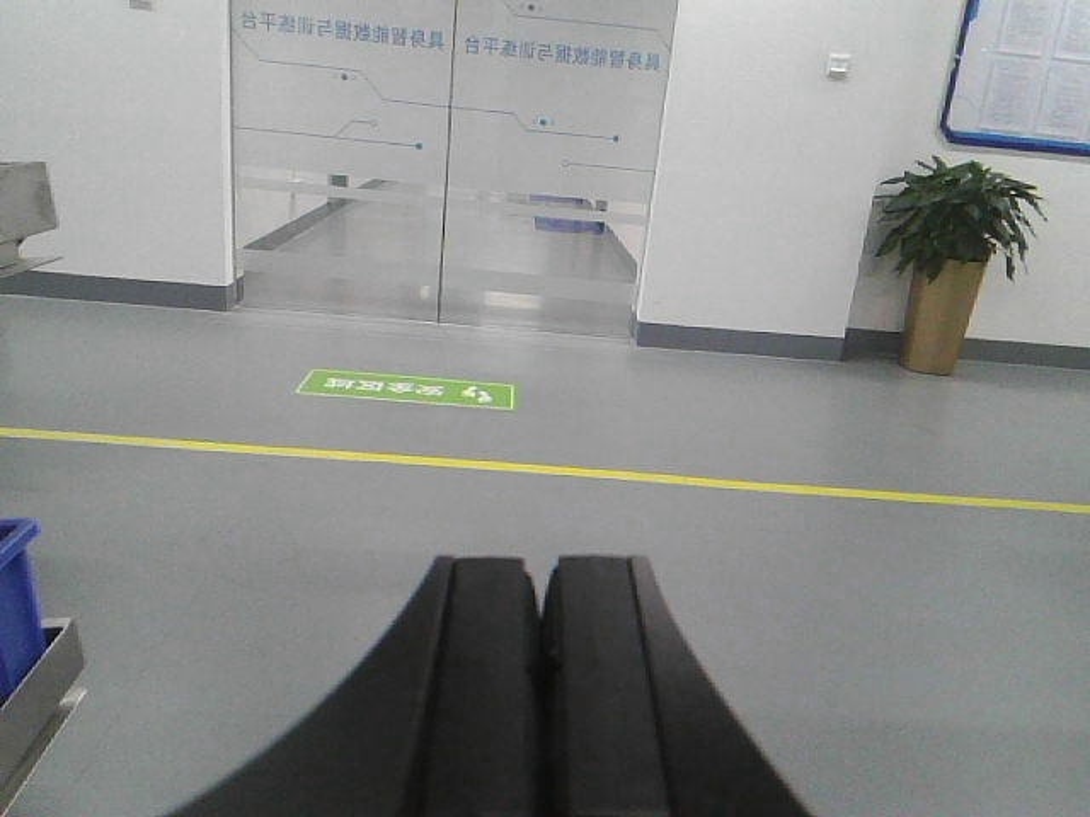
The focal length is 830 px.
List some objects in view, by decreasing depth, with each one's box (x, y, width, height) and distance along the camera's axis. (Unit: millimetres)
1. blue framed notice board: [942, 0, 148, 157]; 3736 mm
2. potted green plant: [877, 157, 169, 217]; 3535 mm

